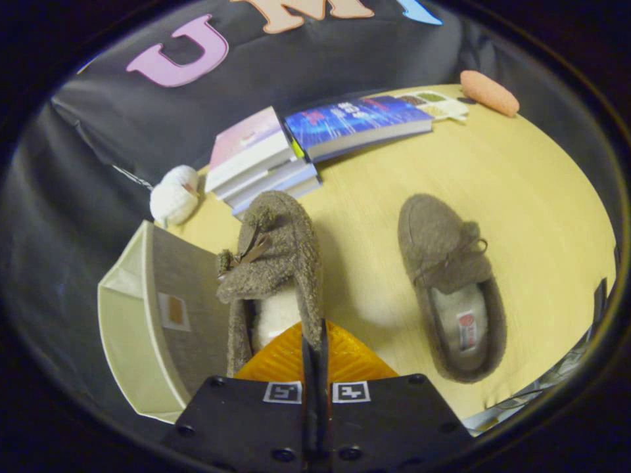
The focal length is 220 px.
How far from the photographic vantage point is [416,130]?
1.146ft

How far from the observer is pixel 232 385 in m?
0.06

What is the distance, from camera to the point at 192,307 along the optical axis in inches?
7.59

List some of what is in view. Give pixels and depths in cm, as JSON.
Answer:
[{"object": "storage box", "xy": [154, 328], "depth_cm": 12.6}]

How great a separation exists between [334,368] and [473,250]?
172 millimetres

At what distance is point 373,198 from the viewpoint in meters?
0.33

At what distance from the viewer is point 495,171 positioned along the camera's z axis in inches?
10.67

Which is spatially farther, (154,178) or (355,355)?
(154,178)

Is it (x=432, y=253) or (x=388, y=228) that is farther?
(x=388, y=228)

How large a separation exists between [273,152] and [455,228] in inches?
11.38

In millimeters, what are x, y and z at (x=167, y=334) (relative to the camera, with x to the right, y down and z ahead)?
(-130, 96, 136)

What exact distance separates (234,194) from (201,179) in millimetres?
318

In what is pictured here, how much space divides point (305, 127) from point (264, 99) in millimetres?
393

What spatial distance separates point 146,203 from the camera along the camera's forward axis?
2.289 feet

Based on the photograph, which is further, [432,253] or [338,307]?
[338,307]

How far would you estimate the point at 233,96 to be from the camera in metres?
0.54

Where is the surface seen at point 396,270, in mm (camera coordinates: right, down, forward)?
(105, 50, 263)

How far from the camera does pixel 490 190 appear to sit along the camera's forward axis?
0.26 metres
